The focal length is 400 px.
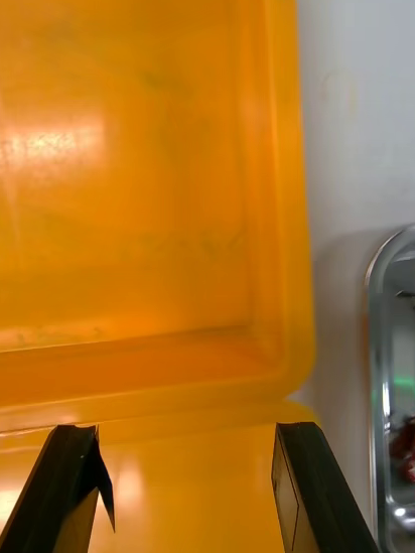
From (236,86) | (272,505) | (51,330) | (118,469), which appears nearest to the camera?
(236,86)

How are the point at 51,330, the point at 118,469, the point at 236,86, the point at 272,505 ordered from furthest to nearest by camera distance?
1. the point at 272,505
2. the point at 118,469
3. the point at 51,330
4. the point at 236,86

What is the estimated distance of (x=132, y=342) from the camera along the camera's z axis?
0.273 meters

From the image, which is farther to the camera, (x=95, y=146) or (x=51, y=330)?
(x=51, y=330)

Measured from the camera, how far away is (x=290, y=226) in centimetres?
20.4

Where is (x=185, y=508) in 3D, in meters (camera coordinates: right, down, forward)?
(-0.017, 0.175, 0.309)

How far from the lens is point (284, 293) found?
0.212 meters

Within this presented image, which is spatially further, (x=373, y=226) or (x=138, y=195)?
(x=373, y=226)

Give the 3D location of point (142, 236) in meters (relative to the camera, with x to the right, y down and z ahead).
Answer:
(-0.043, -0.027, 0.260)

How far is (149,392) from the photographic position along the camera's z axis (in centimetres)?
21.6

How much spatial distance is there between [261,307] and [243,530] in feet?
0.603

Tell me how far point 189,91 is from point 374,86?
0.122m

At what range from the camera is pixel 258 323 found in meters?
0.273

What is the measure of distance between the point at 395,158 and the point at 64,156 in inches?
8.65

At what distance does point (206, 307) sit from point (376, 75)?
0.625 feet

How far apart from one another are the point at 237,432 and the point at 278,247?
160 mm

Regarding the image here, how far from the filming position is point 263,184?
22.5 cm

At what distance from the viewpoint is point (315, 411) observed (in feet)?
1.005

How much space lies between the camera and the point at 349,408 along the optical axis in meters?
0.308

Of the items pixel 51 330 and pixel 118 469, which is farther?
pixel 118 469

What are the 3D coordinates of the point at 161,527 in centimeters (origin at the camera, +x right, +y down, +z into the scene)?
(-3.5, 19.1, 31.0)

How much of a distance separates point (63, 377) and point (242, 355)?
4.24 inches

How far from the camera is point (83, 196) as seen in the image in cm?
25.1
